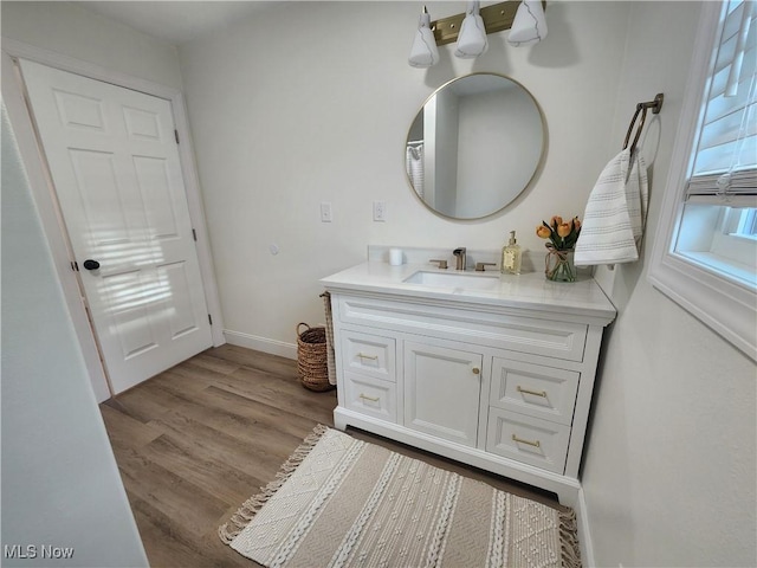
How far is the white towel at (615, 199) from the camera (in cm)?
91.0
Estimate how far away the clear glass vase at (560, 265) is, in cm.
141.5
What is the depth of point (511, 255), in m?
1.543
